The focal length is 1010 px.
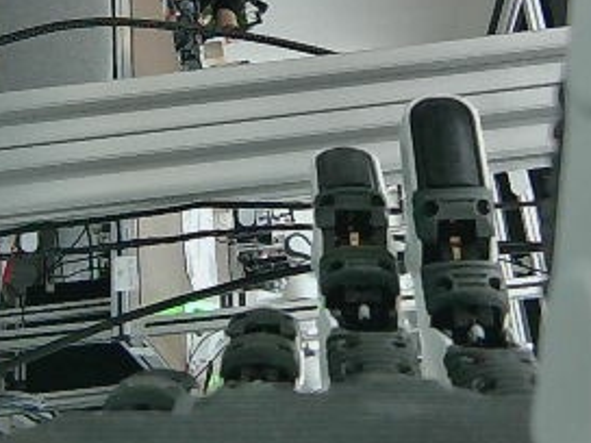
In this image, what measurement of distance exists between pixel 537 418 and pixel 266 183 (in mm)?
409

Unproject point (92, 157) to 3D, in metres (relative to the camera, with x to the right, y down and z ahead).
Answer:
(-0.098, -0.031, 0.483)

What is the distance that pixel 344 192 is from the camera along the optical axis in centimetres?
24.0

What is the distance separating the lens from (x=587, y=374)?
0.230 ft

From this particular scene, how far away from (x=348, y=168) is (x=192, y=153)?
9.61 inches

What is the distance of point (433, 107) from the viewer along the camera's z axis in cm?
24.4

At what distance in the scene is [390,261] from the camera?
0.22m

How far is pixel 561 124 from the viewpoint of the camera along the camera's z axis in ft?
0.26

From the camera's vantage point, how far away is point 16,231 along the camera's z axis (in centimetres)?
49.2

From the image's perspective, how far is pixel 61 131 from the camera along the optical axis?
1.595 feet

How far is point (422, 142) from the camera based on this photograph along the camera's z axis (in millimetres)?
236

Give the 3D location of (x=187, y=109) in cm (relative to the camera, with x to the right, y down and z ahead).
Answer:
(-5.2, -5.4, 48.6)

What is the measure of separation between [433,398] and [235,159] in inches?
15.38

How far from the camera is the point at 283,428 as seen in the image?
0.09 metres

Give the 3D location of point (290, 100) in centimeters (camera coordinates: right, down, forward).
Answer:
(-0.3, -5.8, 48.6)
